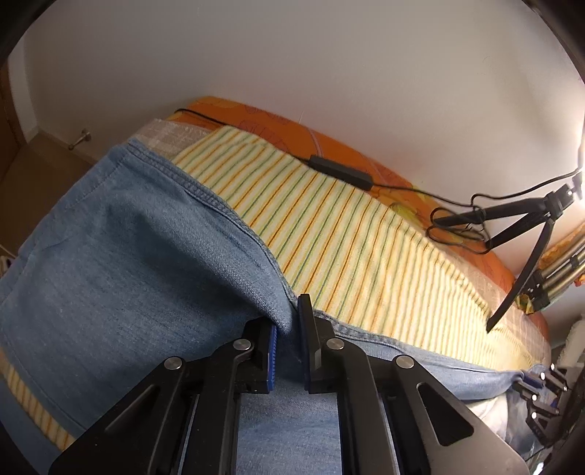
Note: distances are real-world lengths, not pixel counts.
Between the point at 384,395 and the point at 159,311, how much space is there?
11.8 cm

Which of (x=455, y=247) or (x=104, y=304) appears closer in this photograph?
(x=104, y=304)

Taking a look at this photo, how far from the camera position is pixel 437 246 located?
8.99 inches

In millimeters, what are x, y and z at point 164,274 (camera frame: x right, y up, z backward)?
(-75, -21, -118)

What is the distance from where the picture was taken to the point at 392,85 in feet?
0.66

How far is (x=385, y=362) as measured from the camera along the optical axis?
70 mm

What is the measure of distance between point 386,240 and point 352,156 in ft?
0.45

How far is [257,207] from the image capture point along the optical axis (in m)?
0.18

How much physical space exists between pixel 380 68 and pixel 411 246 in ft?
0.68

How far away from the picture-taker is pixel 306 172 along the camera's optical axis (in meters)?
0.21

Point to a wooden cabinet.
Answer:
(6, 131)

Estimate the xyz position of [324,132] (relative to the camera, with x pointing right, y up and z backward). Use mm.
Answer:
(48, 149, -289)

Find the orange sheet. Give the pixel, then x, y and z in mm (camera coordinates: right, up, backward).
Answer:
(277,124), at (-16, 152, -271)

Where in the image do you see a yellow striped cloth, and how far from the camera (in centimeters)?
(329,227), 18.8 centimeters

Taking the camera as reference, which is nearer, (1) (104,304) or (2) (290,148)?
(1) (104,304)

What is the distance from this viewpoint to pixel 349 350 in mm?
73

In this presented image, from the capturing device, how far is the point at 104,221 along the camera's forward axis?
0.12 m

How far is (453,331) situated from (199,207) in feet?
0.84

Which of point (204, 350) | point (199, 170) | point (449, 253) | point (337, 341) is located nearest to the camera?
point (337, 341)

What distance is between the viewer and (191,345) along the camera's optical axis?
104 mm
